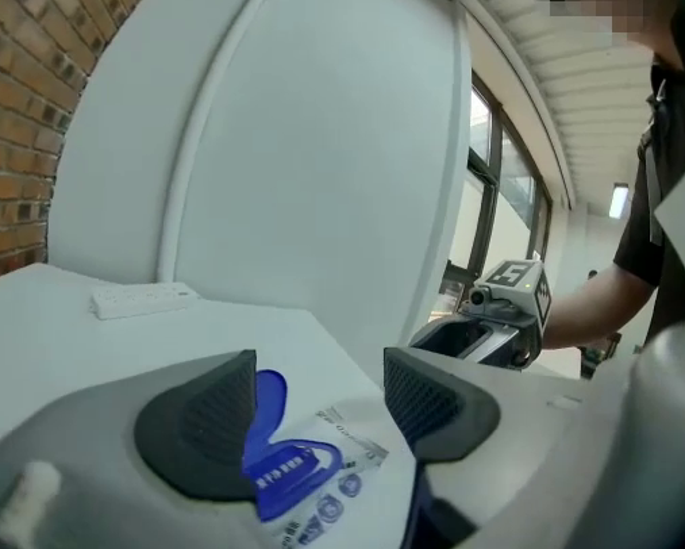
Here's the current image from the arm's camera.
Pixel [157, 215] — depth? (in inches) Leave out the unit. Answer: 14.3
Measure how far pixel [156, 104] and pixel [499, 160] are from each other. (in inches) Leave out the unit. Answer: 88.3
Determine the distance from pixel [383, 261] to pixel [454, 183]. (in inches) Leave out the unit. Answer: 18.3
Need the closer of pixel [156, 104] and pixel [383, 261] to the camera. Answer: pixel [156, 104]
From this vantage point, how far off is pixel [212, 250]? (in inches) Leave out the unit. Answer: 18.1
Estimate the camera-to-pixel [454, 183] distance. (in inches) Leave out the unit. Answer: 29.7
